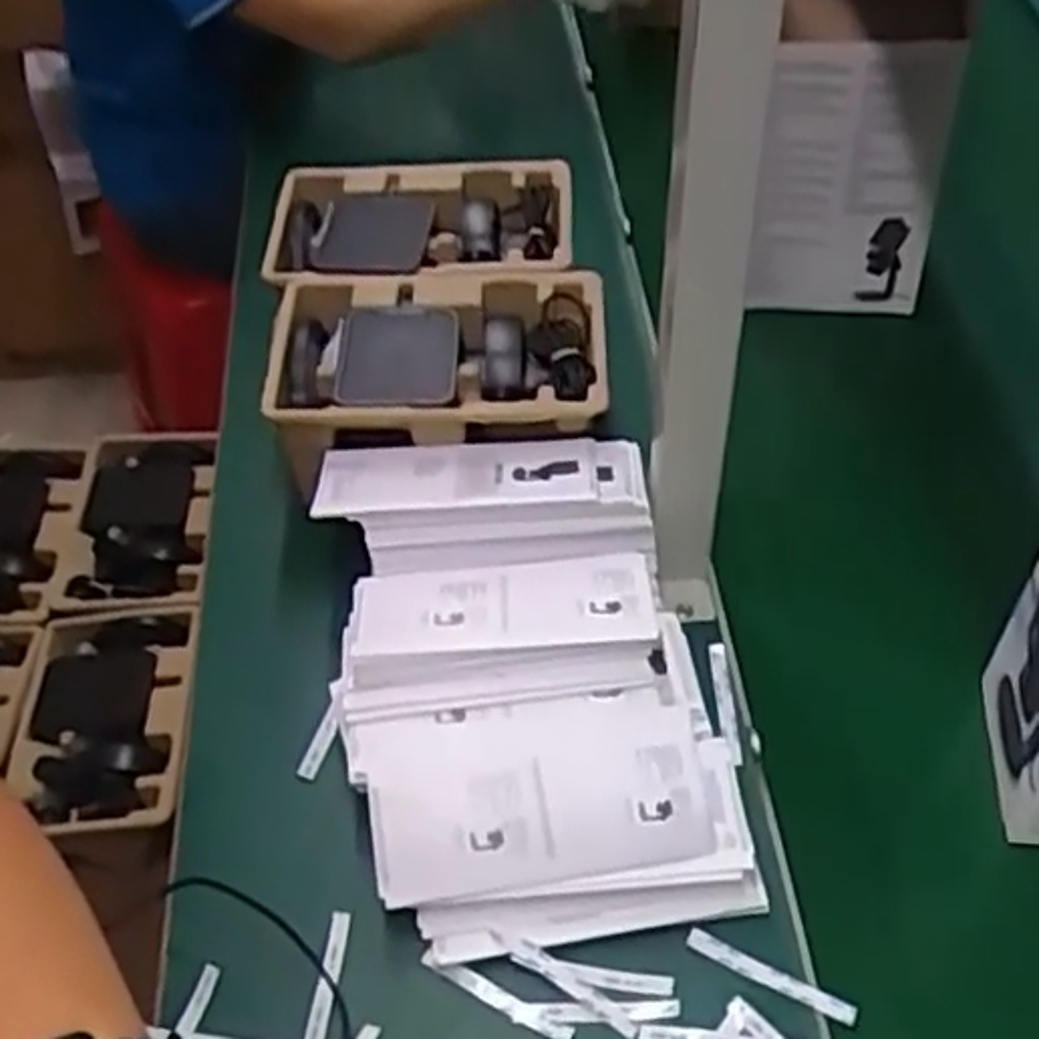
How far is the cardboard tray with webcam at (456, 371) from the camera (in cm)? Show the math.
Opposite edges: (261, 395), (608, 378)
True size ≈ 24.1 cm
Apparent size = √((608 - 261)² + (395 - 378)²) = 347 px
Focal length ≈ 1200 px
Distance = focal length · true size / apparent size = 1200 · 24.1 / 347 = 83.3 cm
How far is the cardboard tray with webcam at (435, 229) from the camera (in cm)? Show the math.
Opposite edges: (270, 229), (572, 220)
True size ≈ 23.2 cm
Apparent size = √((572 - 270)² + (229 - 220)²) = 302 px
Distance = focal length · true size / apparent size = 1200 · 23.2 / 302 = 92.2 cm
